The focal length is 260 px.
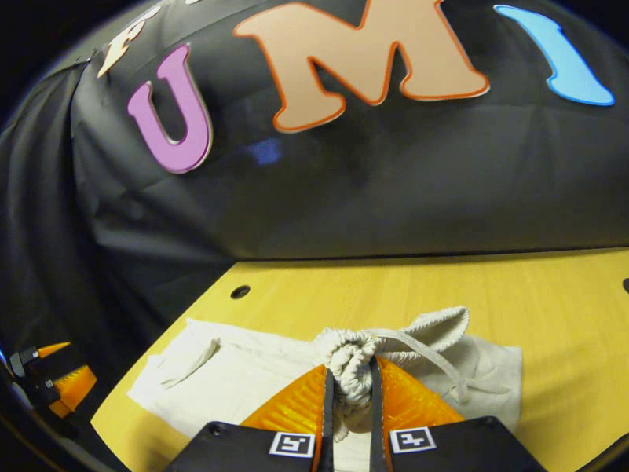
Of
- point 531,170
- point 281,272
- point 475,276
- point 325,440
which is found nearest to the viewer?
point 325,440

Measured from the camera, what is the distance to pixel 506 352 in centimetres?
22.0

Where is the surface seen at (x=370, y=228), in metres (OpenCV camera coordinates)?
(0.112, -0.019, 0.500)

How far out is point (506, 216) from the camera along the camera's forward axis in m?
0.37

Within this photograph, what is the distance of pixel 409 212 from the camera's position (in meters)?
0.46

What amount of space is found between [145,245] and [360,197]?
0.56 meters

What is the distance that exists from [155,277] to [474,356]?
77.2 centimetres

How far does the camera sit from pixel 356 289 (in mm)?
481

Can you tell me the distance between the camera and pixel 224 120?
40.9cm

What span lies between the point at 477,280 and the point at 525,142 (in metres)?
0.30

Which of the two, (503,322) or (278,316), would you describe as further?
(278,316)

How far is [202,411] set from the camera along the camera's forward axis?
0.27 m

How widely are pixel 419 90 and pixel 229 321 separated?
2.018ft

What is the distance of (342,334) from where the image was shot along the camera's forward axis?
5.39 inches

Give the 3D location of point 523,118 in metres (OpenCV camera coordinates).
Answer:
(0.332, -0.237, 0.266)

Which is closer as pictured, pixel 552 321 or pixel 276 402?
pixel 276 402

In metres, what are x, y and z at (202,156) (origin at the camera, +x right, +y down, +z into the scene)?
(-0.226, -0.180, 0.444)

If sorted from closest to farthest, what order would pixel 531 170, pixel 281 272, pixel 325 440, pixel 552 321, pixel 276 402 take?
pixel 325 440
pixel 276 402
pixel 552 321
pixel 531 170
pixel 281 272

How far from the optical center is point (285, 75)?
355 millimetres

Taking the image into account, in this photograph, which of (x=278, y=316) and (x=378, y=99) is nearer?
(x=378, y=99)

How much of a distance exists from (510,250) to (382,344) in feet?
1.46

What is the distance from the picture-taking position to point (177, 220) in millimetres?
539

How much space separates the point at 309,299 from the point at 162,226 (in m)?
0.41
